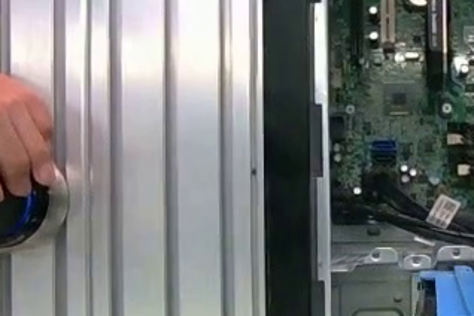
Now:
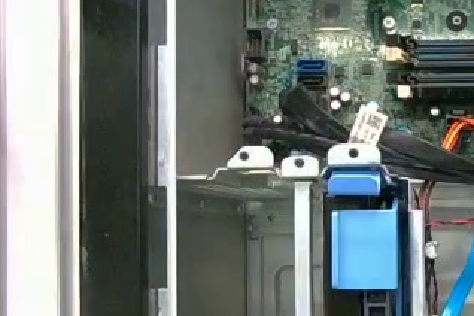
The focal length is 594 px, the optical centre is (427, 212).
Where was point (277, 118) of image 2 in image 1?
[357, 190]
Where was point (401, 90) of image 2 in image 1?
[461, 168]
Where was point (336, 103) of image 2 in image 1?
[405, 177]
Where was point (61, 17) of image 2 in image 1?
[167, 98]
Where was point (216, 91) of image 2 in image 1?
hidden
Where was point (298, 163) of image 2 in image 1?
[416, 260]
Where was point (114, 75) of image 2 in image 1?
[289, 202]
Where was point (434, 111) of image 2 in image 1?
out of view
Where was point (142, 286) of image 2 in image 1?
out of view
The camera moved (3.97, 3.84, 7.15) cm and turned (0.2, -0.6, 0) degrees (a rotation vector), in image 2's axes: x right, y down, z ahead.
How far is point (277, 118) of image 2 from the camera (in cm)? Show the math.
In image 1: (357, 190)
Lens distortion: small
Without the rotation = (357, 190) rotated by (-0.2, 0.6, 0) degrees = (363, 192)
Shift in x = 363 − 277 = 86 px
Pixels from centre = 363 − 427 = -64 px
Depth = (focal length × move right − pixels from centre × move ahead) / shift = (594 × 3.97 − (-64) × 7.15) / 86 = (2358.18 − (-457.6)) / 86 = 2815.78 / 86 = 32.7 cm
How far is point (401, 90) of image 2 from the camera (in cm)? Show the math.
In image 1: (461, 168)
Lens distortion: small
Without the rotation = (461, 168) rotated by (-0.2, 0.6, 0) degrees = (467, 170)
Shift in y = 170 − 90 = 80 px
Pixels from centre = 170 − 212 = -42 px
Depth = (focal length × move down − pixels from centre × move ahead) / shift = (594 × 3.84 − (-42) × 7.15) / 80 = (2280.96 − (-300.3)) / 80 = 2581.26 / 80 = 32.3 cm
